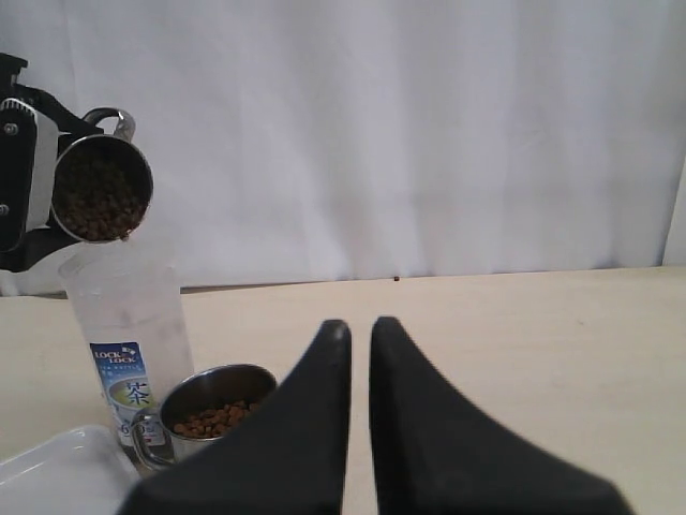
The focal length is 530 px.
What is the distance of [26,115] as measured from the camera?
0.25 m

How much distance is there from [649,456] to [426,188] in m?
0.37

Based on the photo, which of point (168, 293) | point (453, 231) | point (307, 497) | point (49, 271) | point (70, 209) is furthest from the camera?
point (49, 271)

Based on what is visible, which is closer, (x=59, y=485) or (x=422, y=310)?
(x=59, y=485)

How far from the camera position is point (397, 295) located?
0.67 m

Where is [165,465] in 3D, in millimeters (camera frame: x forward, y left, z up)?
(393, 130, -169)

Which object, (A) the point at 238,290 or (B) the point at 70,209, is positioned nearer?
(B) the point at 70,209

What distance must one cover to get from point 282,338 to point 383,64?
333 millimetres

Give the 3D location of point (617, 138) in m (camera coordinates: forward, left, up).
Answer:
(0.631, -0.326, 0.115)

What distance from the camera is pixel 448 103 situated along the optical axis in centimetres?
62.3

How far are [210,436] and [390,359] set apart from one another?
0.33 metres

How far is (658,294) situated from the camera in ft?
2.07

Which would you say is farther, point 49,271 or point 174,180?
point 49,271

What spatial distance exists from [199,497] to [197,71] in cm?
63.2

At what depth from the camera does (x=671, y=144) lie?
631mm

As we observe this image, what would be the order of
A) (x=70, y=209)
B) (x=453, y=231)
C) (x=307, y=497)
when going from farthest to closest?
(x=453, y=231)
(x=70, y=209)
(x=307, y=497)

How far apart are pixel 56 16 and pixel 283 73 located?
262mm

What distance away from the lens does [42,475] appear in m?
0.43

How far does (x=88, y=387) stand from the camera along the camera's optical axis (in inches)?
21.43

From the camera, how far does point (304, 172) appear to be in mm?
667

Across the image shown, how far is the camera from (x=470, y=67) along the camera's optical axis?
1.985ft

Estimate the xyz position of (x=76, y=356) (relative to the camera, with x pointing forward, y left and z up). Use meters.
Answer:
(0.603, 0.300, -0.136)

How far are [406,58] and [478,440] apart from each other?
0.59 m
